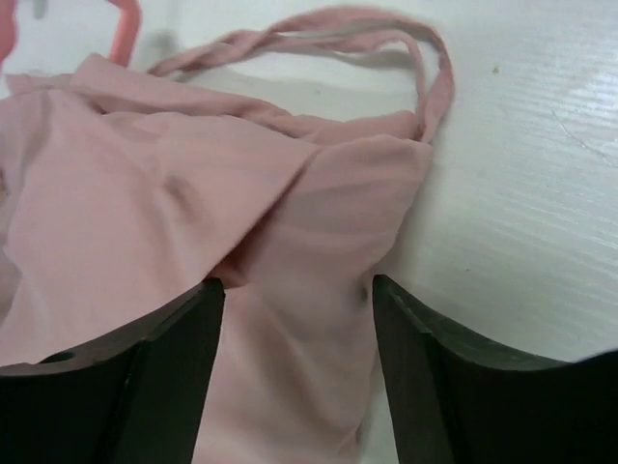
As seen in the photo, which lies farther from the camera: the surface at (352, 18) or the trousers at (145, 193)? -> the trousers at (145, 193)
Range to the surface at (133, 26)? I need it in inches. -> about 11.2 in
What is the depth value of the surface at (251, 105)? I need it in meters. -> about 0.213 m
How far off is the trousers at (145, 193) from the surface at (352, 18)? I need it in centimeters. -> about 15.4 cm
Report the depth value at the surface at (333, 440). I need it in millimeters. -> about 194 mm
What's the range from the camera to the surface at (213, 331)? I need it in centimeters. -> about 13.5 cm
